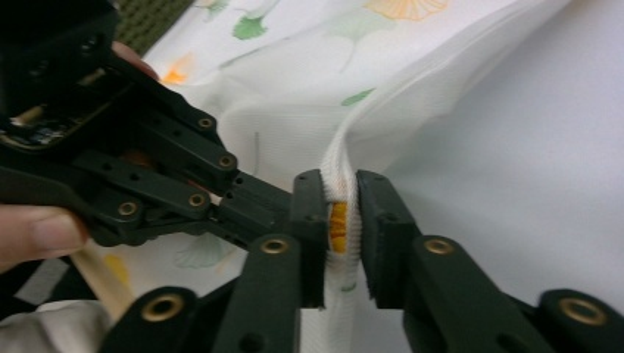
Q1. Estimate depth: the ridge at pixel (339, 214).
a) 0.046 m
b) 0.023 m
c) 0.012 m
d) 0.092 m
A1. d

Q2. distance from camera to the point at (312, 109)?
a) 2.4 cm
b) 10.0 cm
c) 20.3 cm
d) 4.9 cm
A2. c

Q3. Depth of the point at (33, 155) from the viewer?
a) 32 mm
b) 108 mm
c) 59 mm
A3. b

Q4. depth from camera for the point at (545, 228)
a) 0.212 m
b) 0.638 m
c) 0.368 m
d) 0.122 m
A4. d

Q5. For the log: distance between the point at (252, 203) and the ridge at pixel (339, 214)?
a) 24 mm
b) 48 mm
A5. b

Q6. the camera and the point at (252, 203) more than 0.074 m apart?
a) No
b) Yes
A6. b

